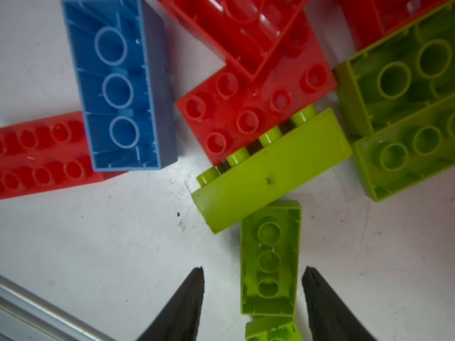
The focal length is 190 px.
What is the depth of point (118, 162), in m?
0.09
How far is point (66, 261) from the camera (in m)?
0.12
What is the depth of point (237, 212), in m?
0.08
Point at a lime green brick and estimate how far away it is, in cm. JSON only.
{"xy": [295, 155], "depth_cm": 7.6}
